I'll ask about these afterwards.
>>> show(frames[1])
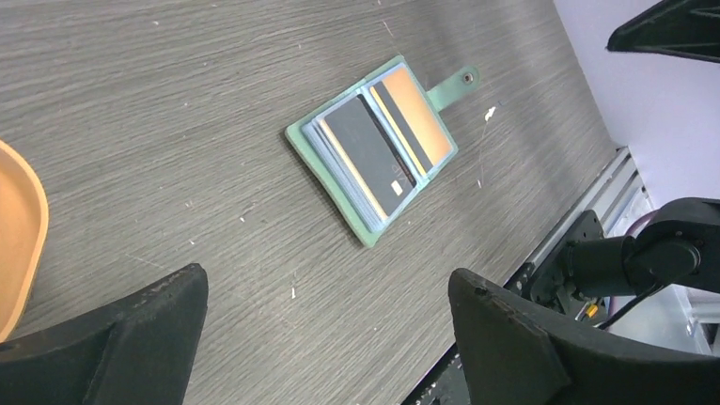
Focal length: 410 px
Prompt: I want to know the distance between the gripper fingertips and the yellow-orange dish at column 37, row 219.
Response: 135mm

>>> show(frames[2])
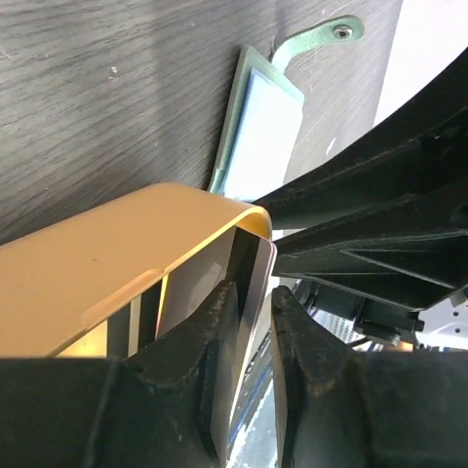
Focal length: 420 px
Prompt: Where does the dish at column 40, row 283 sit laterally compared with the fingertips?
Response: 41mm left

